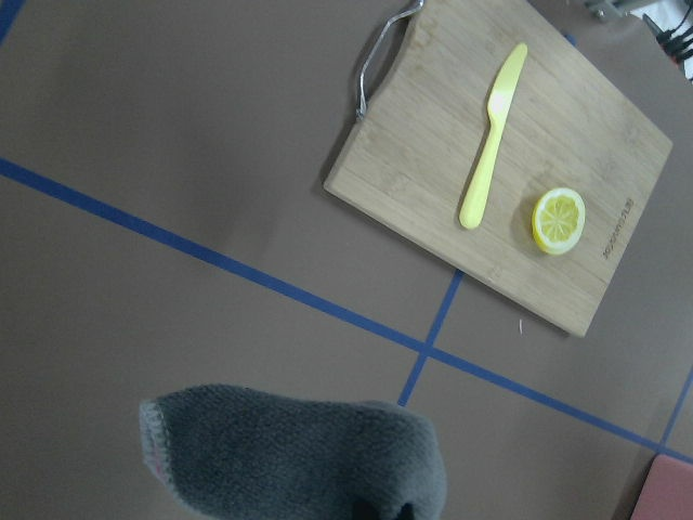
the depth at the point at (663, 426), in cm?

63.0 cm

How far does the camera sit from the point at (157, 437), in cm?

18.9 cm

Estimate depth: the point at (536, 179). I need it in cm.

47.7 cm

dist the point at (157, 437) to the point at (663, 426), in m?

0.658 m

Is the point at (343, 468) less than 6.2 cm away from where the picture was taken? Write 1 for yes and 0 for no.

0

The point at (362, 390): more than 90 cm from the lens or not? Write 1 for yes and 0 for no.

0

